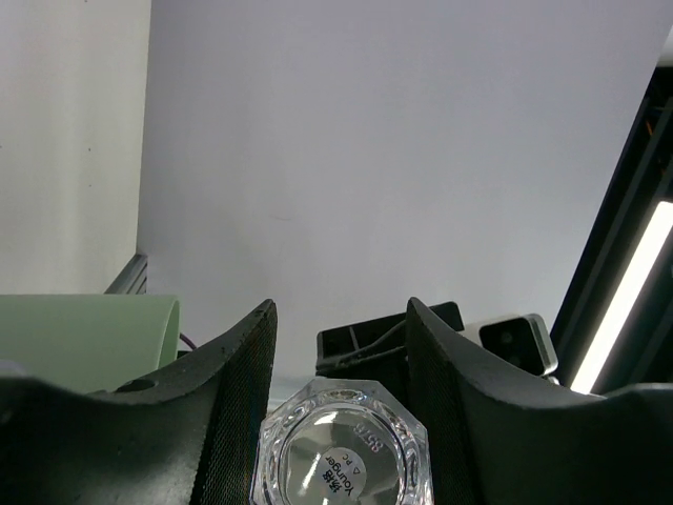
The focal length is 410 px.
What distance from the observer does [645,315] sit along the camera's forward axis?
6.243ft

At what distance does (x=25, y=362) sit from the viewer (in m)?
0.191

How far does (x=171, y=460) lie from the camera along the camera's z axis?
0.210 ft

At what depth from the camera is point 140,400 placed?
0.212 feet

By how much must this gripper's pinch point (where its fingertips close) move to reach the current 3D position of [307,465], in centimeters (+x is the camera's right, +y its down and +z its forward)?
(-0.8, 3.7, -4.1)

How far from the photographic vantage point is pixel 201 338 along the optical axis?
84.1 cm

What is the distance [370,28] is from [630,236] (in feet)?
6.712

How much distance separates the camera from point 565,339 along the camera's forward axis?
235.2cm

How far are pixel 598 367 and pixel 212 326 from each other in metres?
2.051

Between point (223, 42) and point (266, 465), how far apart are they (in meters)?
0.696

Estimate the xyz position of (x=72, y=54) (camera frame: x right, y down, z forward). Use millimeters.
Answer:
(-231, -171, 348)

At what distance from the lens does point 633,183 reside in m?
2.029

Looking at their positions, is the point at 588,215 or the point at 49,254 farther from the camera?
the point at 588,215

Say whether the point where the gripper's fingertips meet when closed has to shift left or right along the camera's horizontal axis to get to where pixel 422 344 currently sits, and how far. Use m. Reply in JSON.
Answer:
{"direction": "right", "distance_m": 0.023}

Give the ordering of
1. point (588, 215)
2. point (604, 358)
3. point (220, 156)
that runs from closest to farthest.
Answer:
point (220, 156) < point (588, 215) < point (604, 358)

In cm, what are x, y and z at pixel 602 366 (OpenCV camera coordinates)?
(131.2, 56.8, 206.1)

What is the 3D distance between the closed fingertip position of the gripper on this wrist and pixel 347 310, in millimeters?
734

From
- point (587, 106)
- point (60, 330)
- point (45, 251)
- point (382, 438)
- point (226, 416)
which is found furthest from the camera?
point (587, 106)

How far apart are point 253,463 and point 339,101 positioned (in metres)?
0.691

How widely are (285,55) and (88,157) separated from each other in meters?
0.388

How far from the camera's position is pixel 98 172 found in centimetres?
44.8

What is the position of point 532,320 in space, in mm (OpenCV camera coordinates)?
(132, 46, 285)

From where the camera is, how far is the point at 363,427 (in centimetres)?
11.6

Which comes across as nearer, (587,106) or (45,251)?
(45,251)

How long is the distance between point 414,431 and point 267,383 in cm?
4.8

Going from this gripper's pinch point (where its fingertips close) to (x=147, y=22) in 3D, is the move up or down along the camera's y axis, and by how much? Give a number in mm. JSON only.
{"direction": "up", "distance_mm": 332}
